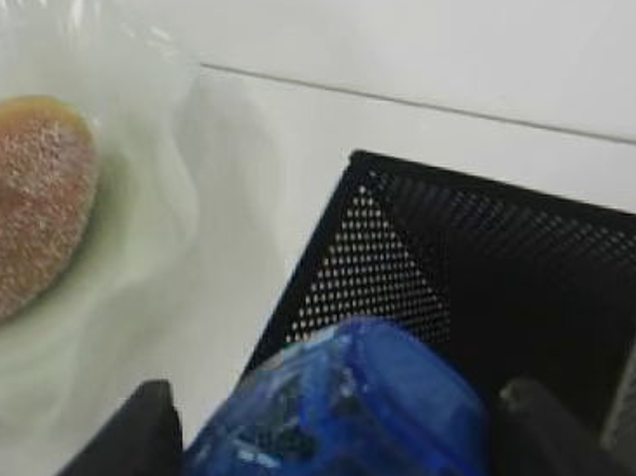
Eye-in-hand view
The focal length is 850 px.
Q1. Estimate the distance between the camera and the sharpener at (348,469).
A1. 10.3 centimeters

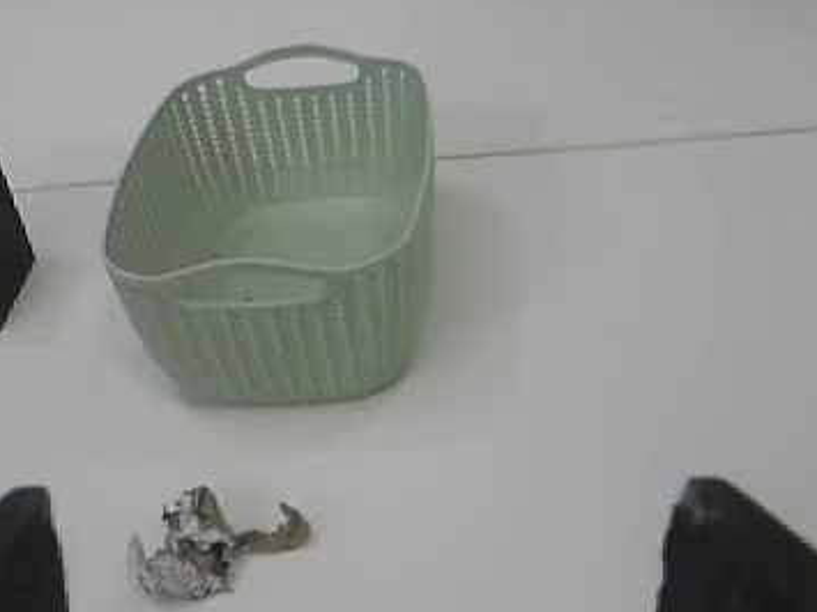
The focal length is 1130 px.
Q2. Estimate the distance between the camera and the crumpled paper at (194,546).
A2. 47.5 centimeters

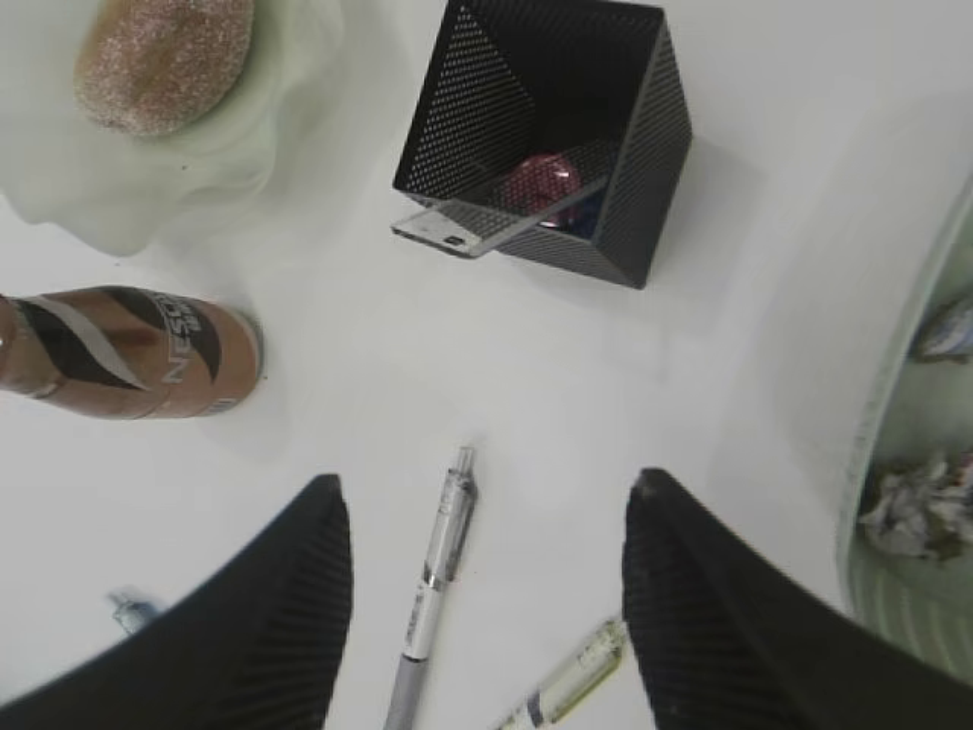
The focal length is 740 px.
Q3. Estimate the distance between the camera and the grey pen at (434,584).
A3. 33.4 centimeters

